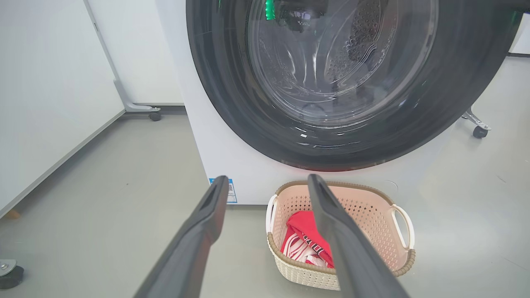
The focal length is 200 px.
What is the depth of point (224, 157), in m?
0.494
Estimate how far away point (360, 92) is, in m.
0.400
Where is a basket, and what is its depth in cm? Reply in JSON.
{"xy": [302, 275], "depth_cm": 35.5}
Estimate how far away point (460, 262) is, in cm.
46.1
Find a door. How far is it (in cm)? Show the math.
Pixel: (435, 104)
Endpoints: (202, 85), (487, 85)
Span in pixels = 487 - 202 = 285 px
Real span ≈ 42.4 cm
Distance = focal length * real span / span in pixels = 200 * 42.4 / 285 = 29.8 cm
